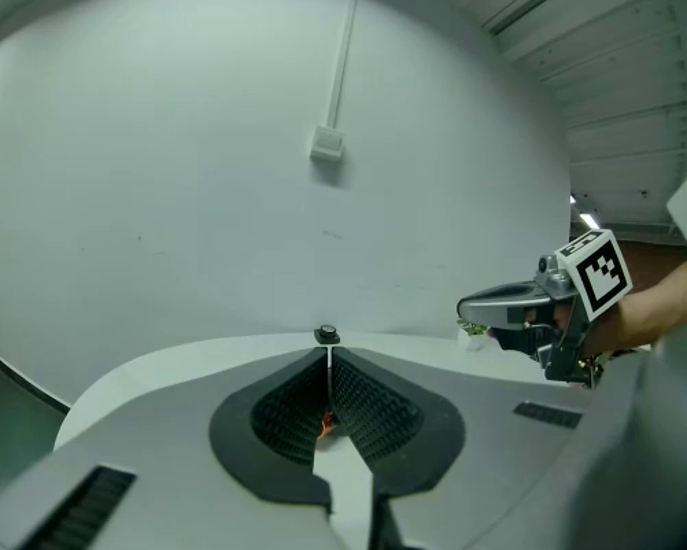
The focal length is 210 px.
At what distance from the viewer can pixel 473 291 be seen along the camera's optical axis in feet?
2.785

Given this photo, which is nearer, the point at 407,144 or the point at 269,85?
the point at 269,85

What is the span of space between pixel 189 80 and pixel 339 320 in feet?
3.006

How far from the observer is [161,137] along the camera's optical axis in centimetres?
39.1

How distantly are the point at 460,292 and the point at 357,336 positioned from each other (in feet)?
1.576

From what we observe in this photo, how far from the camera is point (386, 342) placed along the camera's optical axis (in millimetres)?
687

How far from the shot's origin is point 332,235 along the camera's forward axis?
0.612m

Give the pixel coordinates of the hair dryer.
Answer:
(325, 423)

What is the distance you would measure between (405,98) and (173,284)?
0.990 metres

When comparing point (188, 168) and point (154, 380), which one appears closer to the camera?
point (154, 380)

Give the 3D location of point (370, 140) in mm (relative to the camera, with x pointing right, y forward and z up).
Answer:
(93, 576, 426)

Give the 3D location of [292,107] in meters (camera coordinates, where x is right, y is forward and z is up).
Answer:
(-0.146, 0.485, 0.495)

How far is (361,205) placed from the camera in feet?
2.021

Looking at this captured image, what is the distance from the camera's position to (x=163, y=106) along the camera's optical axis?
1.193ft

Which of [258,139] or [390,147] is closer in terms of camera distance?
[258,139]

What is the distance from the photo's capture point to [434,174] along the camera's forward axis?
0.667 m

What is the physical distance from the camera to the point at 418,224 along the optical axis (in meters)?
0.690

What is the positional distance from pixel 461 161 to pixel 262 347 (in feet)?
3.146
